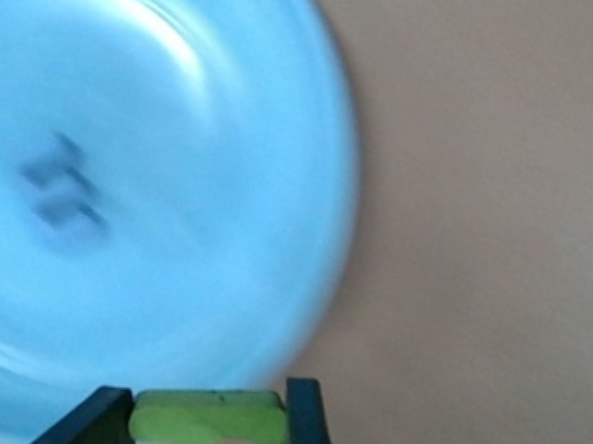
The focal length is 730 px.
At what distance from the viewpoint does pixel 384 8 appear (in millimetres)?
231

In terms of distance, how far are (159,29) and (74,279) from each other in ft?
0.301

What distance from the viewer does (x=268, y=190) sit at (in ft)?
0.771

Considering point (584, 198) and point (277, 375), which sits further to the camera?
point (277, 375)

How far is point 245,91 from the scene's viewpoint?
0.232 meters

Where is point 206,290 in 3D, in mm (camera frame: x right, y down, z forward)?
(-31, 23, 245)

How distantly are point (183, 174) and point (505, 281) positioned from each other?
111 millimetres

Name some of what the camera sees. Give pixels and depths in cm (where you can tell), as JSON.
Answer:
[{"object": "green letter", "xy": [219, 439]}, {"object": "blue plate", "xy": [63, 134], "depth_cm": 24.5}]

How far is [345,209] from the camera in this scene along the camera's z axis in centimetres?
22.1

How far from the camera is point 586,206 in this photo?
0.237 m

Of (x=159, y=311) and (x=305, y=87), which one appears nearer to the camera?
(x=305, y=87)

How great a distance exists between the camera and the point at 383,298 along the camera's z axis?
0.818 ft

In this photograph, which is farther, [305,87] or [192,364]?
[192,364]

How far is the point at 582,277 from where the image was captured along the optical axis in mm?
241

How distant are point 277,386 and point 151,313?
5.1 centimetres

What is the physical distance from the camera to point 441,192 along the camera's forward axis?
24.1 cm

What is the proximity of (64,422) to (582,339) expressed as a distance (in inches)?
6.85

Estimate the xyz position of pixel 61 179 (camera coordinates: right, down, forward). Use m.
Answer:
(-0.081, -0.015, 0.246)
